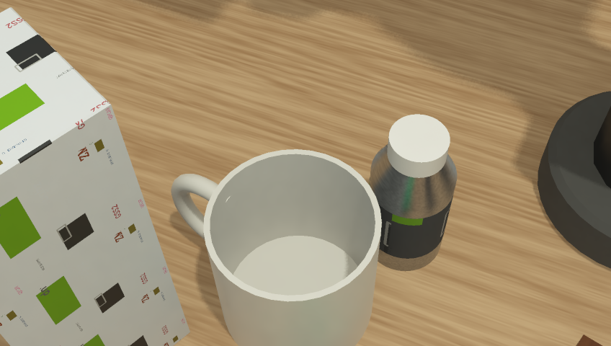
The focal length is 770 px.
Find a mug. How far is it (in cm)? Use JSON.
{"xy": [289, 247], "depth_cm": 44.8}
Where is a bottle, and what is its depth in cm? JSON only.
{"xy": [413, 191], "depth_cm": 38.3}
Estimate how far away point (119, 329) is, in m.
0.365
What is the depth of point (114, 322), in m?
0.358
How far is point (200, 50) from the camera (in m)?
0.548
